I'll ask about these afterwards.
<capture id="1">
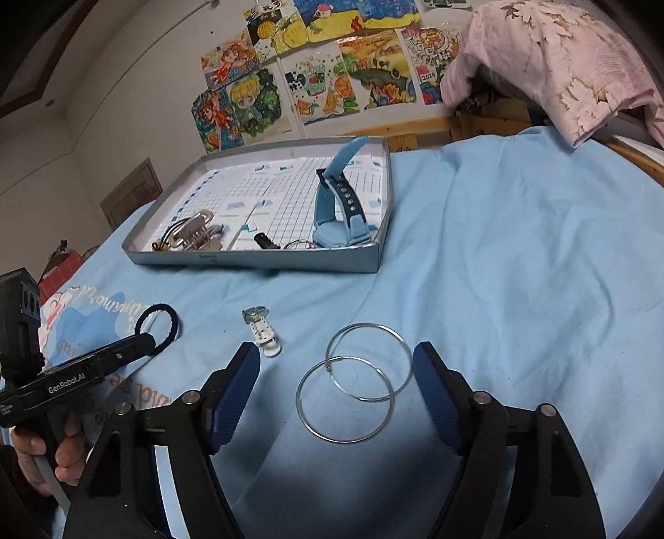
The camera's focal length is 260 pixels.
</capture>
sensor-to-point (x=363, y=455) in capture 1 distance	8.2 centimetres
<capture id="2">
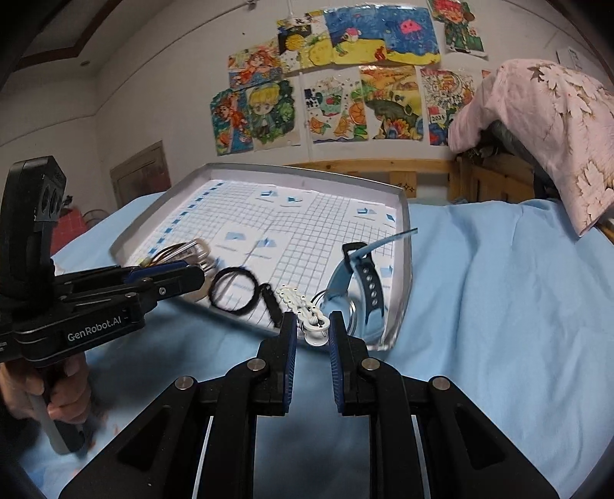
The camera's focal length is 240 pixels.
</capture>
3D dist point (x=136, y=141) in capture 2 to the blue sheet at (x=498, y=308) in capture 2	209.0 centimetres
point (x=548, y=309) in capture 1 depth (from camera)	9.2 centimetres
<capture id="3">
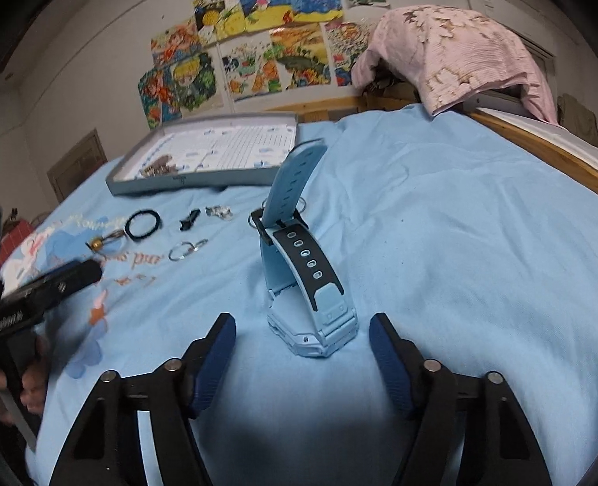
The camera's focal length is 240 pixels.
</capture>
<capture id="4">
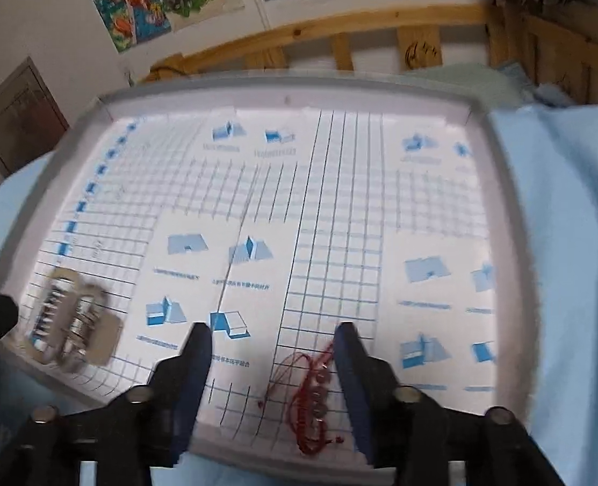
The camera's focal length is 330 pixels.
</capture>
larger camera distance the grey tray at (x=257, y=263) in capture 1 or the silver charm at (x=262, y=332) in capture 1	The grey tray
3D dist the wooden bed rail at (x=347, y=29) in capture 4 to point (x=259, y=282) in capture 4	84.4 centimetres
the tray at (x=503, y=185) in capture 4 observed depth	17.7 centimetres
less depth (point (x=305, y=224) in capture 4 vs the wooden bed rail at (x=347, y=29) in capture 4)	Point (x=305, y=224) in capture 4
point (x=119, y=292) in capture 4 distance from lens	18.7 centimetres
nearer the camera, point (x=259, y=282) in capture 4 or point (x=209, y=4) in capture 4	Point (x=259, y=282) in capture 4
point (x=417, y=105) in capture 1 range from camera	85.1 centimetres
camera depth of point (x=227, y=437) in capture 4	14.4 centimetres
